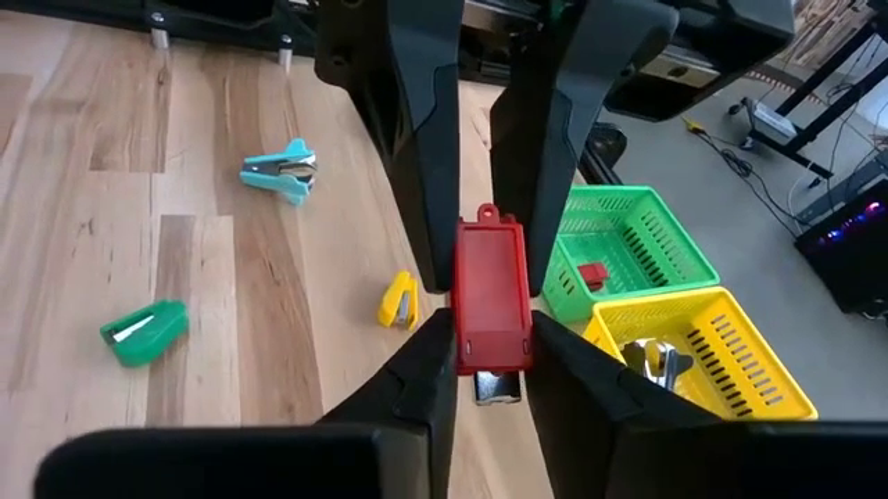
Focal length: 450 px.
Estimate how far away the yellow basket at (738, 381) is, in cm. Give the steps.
Actual size: about 15.5 cm
Edge pixels: (627, 299), (812, 405)
Size in the image = sqrt((812 - 627)^2 + (405 - 299)^2) = 213 px
Depth = focal length * actual size / size in the image = 450 * 15.5 / 213 = 32.7 cm
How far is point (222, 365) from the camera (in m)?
0.26
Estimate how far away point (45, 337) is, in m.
0.23
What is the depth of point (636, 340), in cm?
34.5
